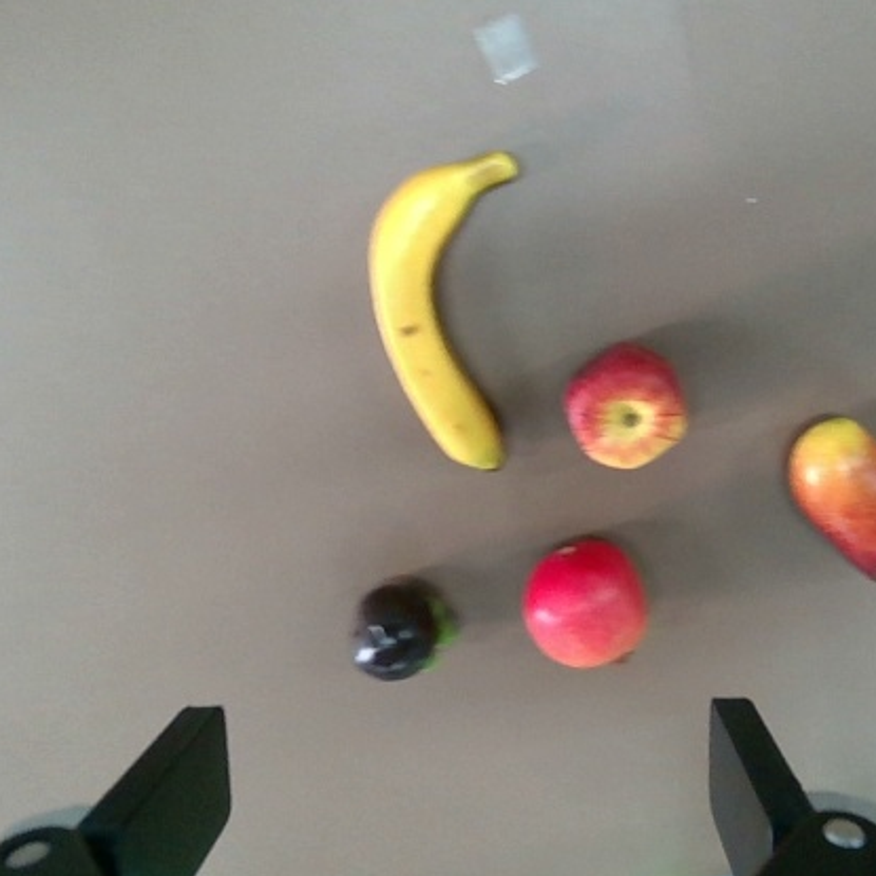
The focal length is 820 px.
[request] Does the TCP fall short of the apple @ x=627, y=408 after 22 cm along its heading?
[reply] yes
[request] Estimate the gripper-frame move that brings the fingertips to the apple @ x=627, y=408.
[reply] 6.6 cm right, 3.9 cm up, 29.5 cm forward
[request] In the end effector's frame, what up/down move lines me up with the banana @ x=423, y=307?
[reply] 9.5 cm up
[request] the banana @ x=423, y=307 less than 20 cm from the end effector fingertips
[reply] no
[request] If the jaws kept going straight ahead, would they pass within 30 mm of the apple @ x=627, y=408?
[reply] no
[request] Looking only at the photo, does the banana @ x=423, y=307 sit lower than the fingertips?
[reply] no
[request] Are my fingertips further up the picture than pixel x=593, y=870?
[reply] yes
